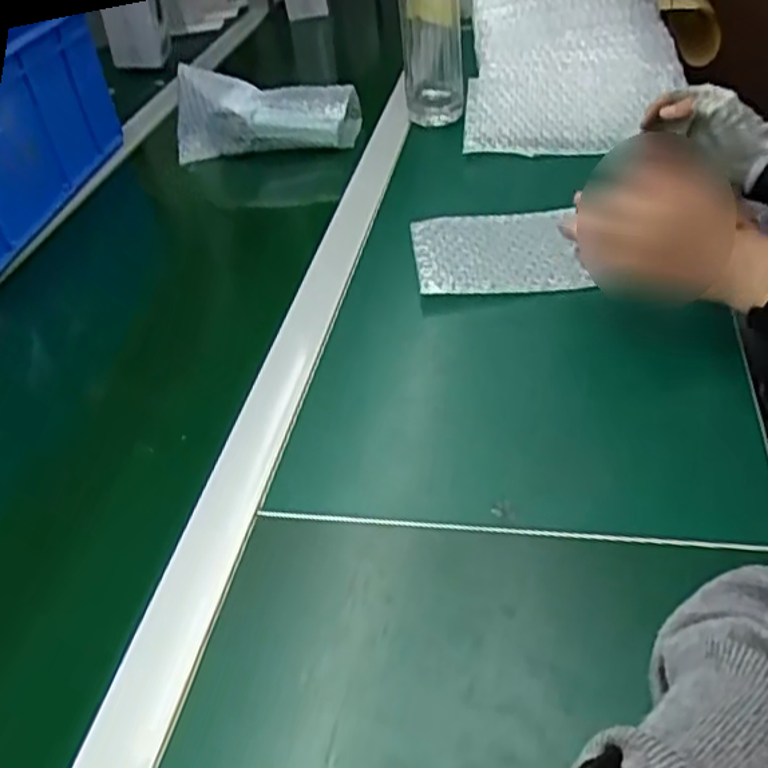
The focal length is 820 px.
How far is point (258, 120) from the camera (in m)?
0.926
